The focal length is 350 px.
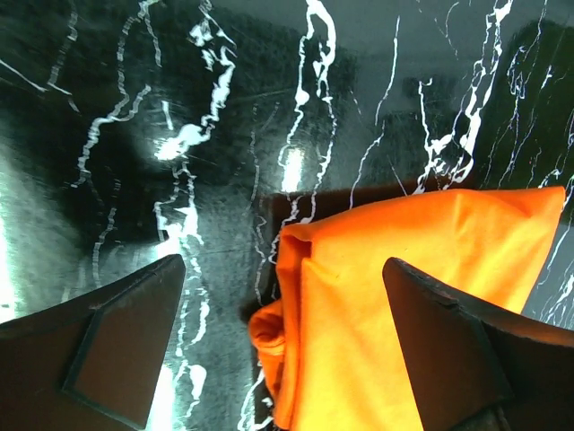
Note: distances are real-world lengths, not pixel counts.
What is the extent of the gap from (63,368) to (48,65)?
10.1cm

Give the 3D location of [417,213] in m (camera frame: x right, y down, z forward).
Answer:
(0.074, -0.003, 0.201)

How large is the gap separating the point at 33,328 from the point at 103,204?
82mm

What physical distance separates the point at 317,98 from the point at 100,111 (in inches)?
3.80

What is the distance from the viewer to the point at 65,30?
116mm

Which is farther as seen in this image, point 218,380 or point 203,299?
point 218,380

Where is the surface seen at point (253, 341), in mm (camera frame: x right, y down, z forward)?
(-20, 70, 198)

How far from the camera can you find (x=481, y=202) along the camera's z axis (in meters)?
0.225

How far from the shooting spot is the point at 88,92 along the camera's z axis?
12.5 centimetres

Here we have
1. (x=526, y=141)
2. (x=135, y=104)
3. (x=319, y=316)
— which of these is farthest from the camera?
(x=526, y=141)

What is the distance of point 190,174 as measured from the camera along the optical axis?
6.11 inches

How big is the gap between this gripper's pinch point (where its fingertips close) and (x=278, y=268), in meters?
0.037

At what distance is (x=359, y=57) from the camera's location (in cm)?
17.5

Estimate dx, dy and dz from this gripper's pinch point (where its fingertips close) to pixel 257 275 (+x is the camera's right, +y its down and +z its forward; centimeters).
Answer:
(-1.5, 1.2, 4.6)

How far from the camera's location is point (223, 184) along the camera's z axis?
16.5 cm

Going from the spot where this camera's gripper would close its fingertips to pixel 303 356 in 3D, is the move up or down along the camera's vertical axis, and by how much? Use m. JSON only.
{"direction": "down", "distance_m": 0.054}

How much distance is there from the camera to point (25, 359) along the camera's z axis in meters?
0.060

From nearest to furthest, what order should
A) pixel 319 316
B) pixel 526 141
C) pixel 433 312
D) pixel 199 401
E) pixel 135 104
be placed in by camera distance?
pixel 433 312
pixel 135 104
pixel 319 316
pixel 199 401
pixel 526 141

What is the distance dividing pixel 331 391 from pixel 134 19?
8.14 inches

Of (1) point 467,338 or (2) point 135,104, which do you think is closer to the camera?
(1) point 467,338

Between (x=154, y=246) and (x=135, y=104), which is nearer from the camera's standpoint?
(x=135, y=104)

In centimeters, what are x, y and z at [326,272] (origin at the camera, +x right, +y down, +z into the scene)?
(1.9, 2.7, 17.3)

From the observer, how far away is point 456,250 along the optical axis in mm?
220

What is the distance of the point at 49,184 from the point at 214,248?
0.075 metres

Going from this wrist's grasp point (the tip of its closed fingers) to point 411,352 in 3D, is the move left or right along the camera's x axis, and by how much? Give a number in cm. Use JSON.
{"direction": "right", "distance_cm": 4.4}

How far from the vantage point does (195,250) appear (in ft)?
0.559

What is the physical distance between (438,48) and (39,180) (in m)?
0.208
